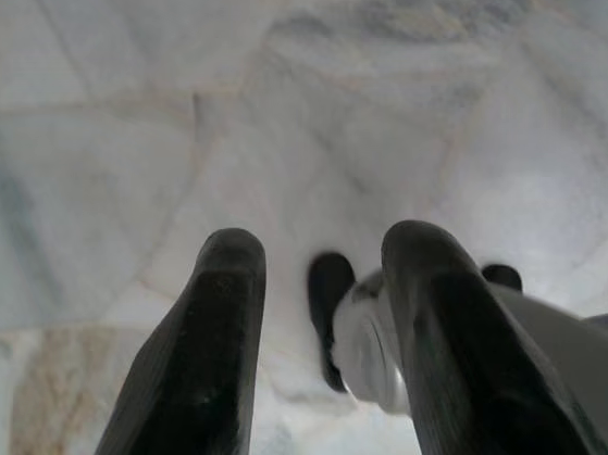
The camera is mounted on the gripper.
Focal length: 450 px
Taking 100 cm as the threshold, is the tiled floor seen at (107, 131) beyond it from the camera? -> No
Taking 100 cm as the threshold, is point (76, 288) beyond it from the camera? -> No
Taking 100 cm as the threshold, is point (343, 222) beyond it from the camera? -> No
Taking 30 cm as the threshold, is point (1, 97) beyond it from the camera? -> Yes
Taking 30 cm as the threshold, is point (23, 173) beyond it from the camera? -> Yes
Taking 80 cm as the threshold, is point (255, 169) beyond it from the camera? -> No
